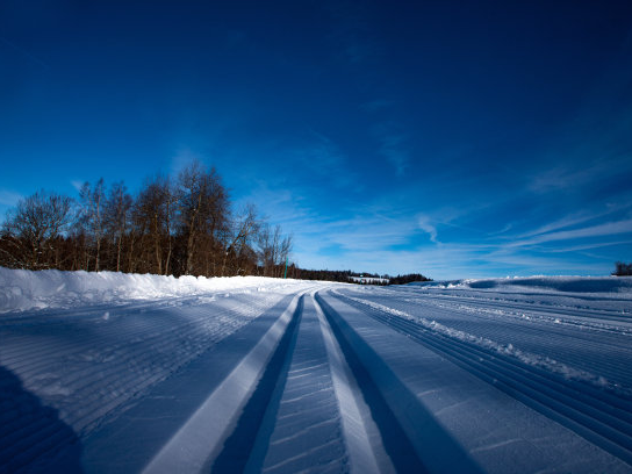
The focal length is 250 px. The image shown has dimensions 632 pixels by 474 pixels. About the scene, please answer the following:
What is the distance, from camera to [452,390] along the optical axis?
1.96 metres

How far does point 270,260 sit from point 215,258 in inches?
723

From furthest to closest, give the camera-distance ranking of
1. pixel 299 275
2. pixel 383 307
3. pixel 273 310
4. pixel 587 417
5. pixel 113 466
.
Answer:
pixel 299 275 → pixel 383 307 → pixel 273 310 → pixel 587 417 → pixel 113 466

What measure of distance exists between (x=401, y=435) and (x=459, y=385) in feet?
2.66

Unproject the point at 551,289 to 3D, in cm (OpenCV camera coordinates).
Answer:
(1340, 307, 1403)

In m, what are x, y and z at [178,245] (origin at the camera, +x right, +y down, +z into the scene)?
(-10.68, 0.76, 20.03)

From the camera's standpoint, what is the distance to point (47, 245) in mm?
15696

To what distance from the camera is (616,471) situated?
1.17 meters

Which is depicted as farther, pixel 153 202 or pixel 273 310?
pixel 153 202

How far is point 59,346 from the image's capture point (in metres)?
2.20

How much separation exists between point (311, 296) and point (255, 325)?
8188mm

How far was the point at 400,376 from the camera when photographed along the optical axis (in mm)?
2257

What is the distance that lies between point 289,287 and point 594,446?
16.9 meters

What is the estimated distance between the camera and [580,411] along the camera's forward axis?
170 cm

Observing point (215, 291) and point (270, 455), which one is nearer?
point (270, 455)

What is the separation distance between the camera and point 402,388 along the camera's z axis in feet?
6.79

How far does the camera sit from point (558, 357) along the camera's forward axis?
289 centimetres

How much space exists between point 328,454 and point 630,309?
413 inches

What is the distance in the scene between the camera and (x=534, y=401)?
1820 millimetres

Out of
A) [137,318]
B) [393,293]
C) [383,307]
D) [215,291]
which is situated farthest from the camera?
[393,293]

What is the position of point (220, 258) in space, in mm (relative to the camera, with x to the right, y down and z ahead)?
(-8466, 2000, 22730)

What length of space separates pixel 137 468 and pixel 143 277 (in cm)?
747
